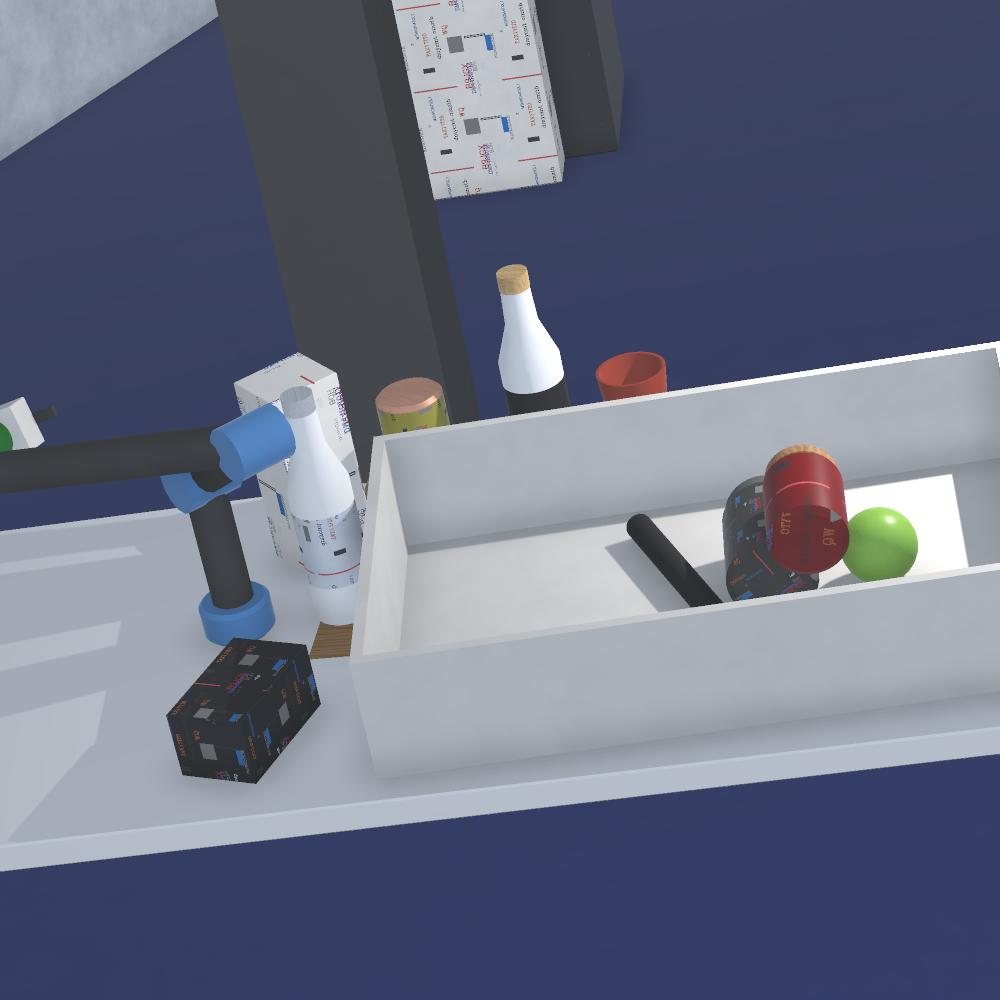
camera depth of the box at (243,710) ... 3.11 metres
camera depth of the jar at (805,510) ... 3.08 metres
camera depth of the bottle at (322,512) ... 3.27 metres
